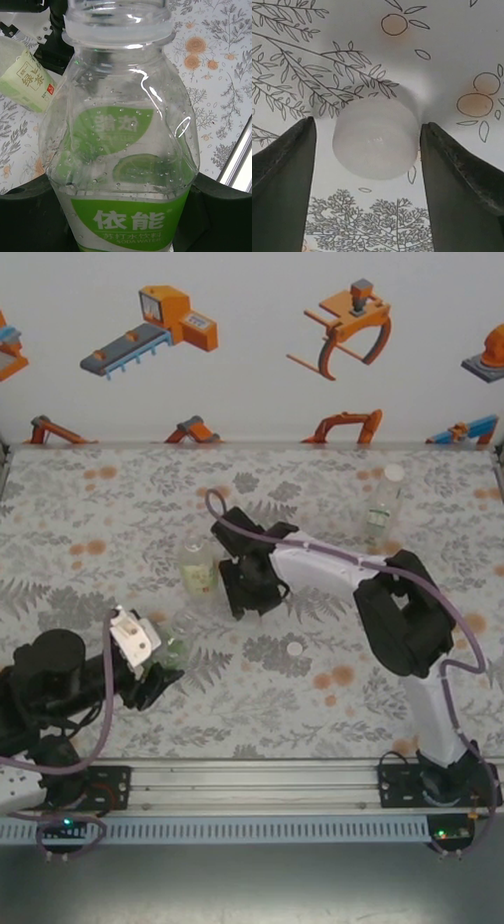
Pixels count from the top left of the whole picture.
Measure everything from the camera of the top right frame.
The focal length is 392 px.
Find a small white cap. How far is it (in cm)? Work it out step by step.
Position in the image: (376, 135)
Opposite edges: (369, 179), (383, 95)
Size in pixels = √((383 − 369)² + (179 − 95)²) = 85 px
Real size ≈ 3.2 cm
Depth = focal length × real size / size in pixels = 392 × 3.2 / 85 = 14.8 cm
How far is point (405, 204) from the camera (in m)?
0.177
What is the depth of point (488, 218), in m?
0.062
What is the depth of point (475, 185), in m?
0.084
